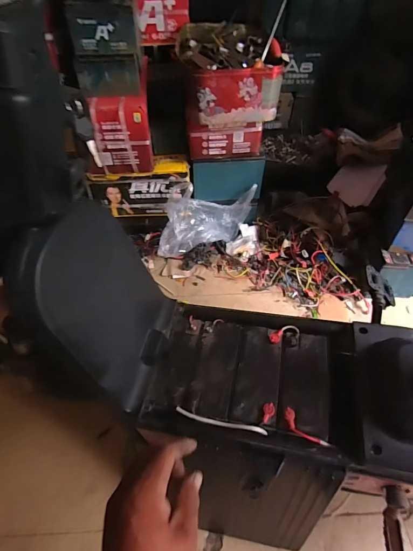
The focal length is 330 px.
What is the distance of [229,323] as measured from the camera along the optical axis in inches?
25.09

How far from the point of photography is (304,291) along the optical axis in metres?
1.07

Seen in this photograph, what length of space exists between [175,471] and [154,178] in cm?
87.7

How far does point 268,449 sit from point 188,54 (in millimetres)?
1017

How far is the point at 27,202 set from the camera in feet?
1.09

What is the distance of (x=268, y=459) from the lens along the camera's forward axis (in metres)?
0.48

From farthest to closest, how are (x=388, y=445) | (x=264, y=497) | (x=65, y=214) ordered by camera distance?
(x=264, y=497), (x=388, y=445), (x=65, y=214)

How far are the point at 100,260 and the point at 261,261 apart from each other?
29.55 inches

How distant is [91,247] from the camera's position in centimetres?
46.5

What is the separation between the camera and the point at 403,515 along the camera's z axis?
707 millimetres

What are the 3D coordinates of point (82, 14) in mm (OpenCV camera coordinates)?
(-281, -590, 747)

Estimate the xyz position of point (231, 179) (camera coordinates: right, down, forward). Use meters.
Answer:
(0.081, -0.308, 1.066)

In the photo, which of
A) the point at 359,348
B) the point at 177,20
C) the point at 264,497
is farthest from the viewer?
the point at 177,20

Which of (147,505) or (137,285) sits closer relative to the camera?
(147,505)

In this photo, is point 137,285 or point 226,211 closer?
point 137,285

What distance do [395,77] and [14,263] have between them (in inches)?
54.43

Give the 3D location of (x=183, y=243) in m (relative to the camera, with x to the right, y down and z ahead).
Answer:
(-0.076, -0.104, 1.095)

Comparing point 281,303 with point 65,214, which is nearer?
point 65,214

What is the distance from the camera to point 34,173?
1.037 ft

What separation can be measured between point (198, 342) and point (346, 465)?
0.30 m

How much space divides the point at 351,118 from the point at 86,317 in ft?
4.14

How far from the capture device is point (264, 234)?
118.3 centimetres

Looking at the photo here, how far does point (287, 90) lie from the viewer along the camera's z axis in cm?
122.3
